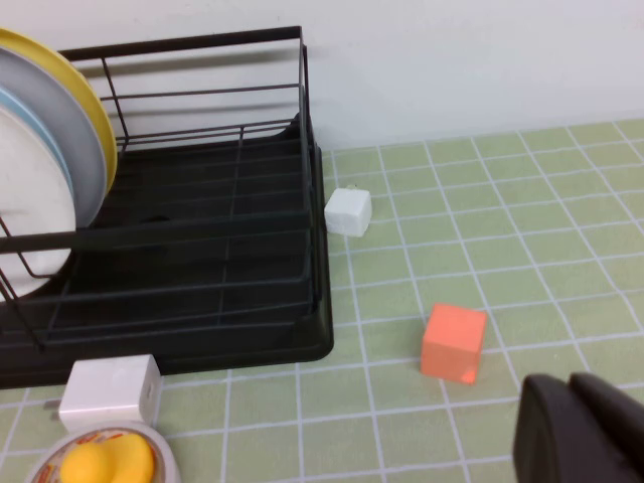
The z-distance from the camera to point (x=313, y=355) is 45 cm.
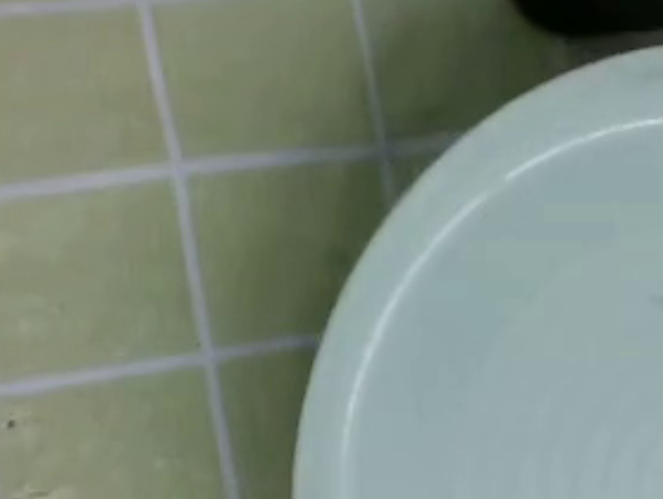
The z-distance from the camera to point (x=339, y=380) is 32 cm.
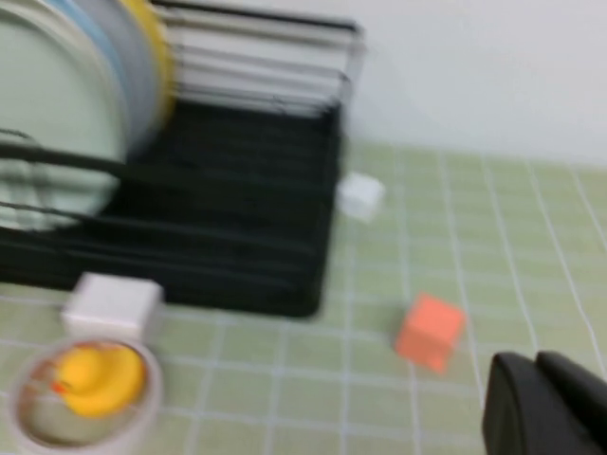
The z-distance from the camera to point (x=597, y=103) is 65 cm.
